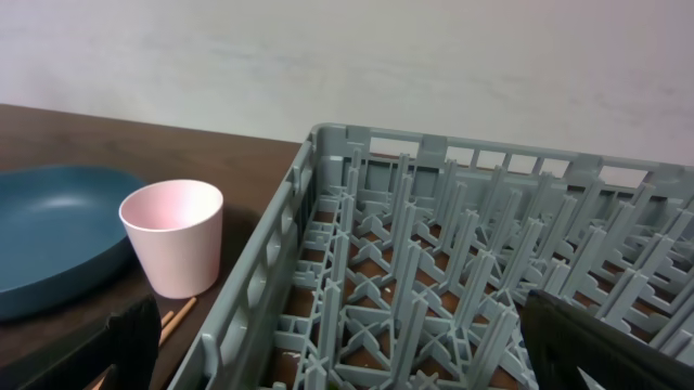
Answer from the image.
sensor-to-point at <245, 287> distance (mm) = 200
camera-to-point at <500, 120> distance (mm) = 564
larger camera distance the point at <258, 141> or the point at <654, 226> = point at <258, 141>
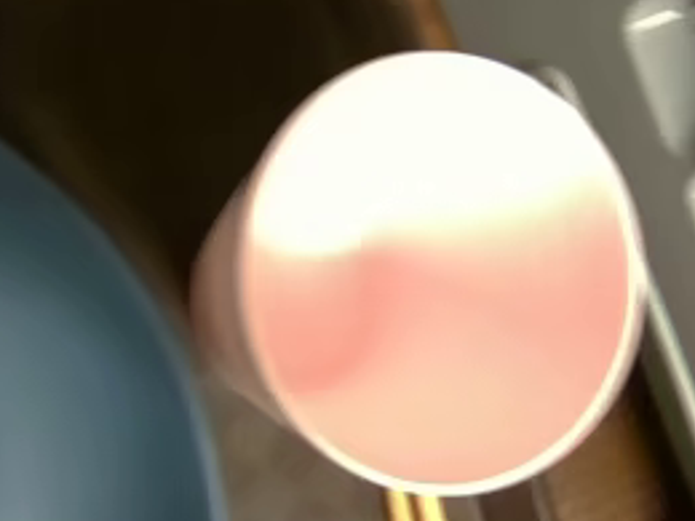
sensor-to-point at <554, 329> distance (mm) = 171
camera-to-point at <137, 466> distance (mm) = 181
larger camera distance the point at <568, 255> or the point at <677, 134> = point at <677, 134>
